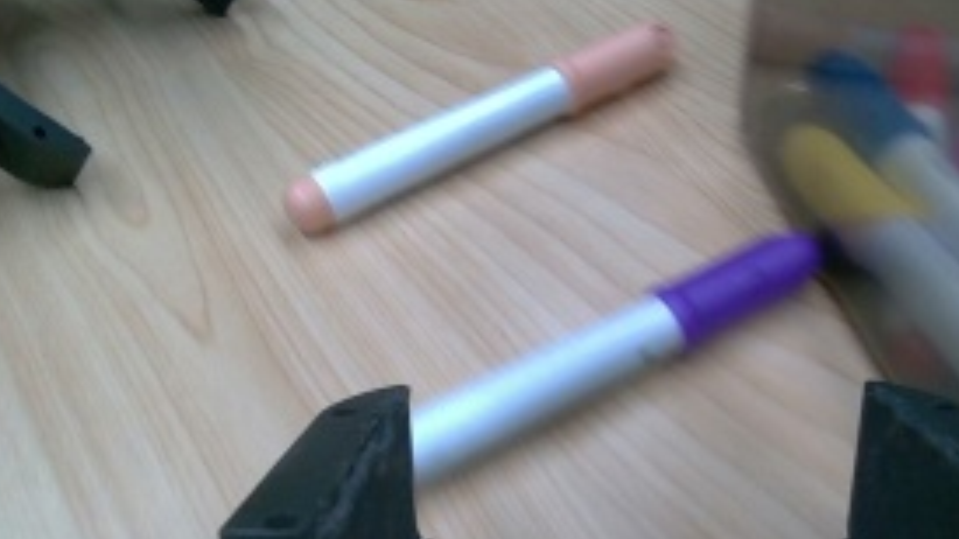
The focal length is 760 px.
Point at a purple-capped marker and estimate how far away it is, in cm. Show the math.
Position in the image: (488, 411)
Edges: (596, 324), (625, 380)
Span in pixels = sqrt((625 - 596)^2 + (380 - 324)^2) = 63 px
Physical span: about 1.4 cm
Distance = focal length * physical span / span in pixels = 760 * 1.4 / 63 = 16.9 cm
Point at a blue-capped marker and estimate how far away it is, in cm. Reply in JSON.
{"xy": [887, 131], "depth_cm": 18.9}
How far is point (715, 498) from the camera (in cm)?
16.7
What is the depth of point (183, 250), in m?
0.205
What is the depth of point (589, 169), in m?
0.226
